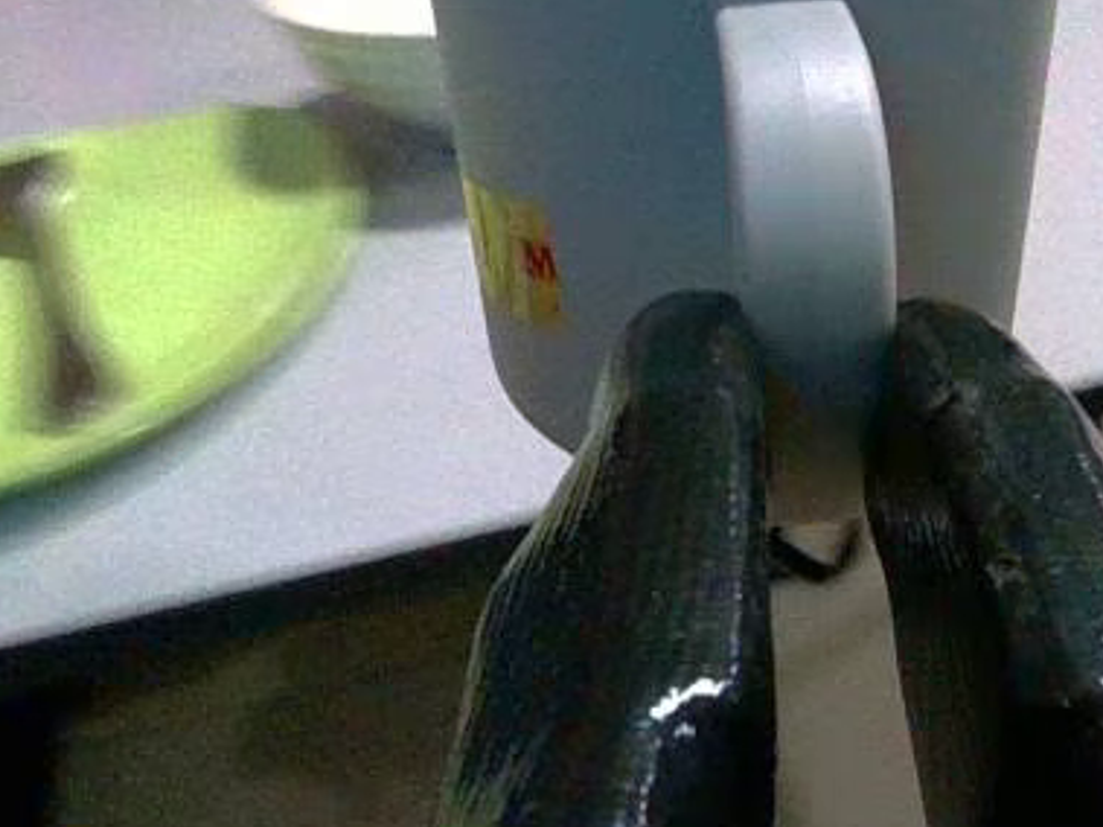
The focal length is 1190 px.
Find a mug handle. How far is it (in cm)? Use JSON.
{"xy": [807, 135], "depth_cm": 9.2}
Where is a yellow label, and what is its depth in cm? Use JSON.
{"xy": [516, 257], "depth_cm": 14.1}
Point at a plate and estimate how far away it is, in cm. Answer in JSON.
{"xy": [205, 222], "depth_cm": 37.0}
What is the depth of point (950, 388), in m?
0.079
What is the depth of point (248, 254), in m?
0.353
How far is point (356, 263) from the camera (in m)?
0.351
